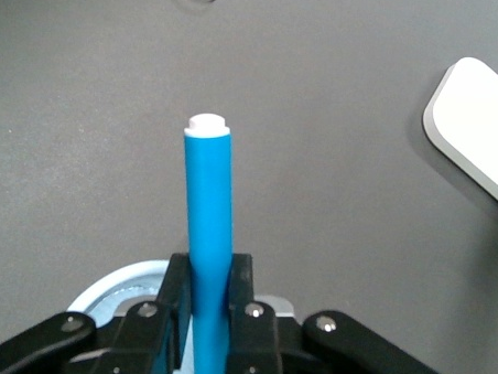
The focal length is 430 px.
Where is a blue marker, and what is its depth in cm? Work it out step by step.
Location: (208, 211)
Edges: (190, 252), (231, 252)
Size in pixels = 231 − 190 = 41 px
True size ≈ 1.4 cm
Distance from the camera = focal length × true size ÷ size in pixels = 430 × 1.4 ÷ 41 = 14.7 cm
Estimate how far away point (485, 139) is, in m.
0.395
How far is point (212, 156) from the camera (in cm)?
13.5
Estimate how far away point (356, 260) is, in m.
0.323
